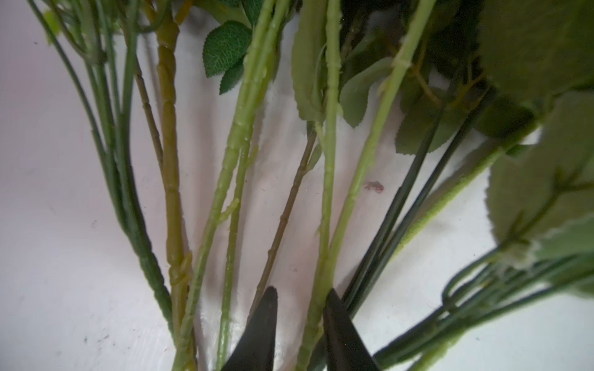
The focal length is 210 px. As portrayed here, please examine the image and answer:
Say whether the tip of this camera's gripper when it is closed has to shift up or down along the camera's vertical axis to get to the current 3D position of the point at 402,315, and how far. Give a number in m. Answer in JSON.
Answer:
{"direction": "down", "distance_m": 0.024}

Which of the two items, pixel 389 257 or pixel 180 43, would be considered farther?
pixel 180 43

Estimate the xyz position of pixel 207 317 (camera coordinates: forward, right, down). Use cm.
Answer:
(12.3, -5.4, 7.5)

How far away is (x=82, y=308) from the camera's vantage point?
12.1cm

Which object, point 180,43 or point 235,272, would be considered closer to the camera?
point 235,272

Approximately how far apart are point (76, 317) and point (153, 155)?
0.10 metres

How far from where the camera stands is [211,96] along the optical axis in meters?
0.14

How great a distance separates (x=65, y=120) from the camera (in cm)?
13.7

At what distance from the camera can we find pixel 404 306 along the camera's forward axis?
12.5cm

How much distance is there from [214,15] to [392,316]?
218 mm

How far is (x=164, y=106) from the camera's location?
11.9 cm

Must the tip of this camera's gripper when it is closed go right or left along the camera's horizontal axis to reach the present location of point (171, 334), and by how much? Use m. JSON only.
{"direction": "left", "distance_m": 0.069}

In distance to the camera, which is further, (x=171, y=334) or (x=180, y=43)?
(x=180, y=43)

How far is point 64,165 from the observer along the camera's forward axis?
0.13 metres

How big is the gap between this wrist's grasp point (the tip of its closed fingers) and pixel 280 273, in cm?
3.5

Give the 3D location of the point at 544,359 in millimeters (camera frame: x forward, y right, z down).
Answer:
(122, 144, 97)

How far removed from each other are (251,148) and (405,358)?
0.13 metres

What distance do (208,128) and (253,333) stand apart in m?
0.12

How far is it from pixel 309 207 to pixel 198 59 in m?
0.12

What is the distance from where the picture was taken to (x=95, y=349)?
11.9 centimetres

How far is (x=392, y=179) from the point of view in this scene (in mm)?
136

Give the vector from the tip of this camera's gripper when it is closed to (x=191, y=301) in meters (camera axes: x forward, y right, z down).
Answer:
(0.009, -0.052, 0.004)

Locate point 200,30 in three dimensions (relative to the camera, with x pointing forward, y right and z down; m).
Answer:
(0.150, -0.071, -0.102)

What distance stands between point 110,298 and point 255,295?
0.279 ft

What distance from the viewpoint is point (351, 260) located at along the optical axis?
0.422ft
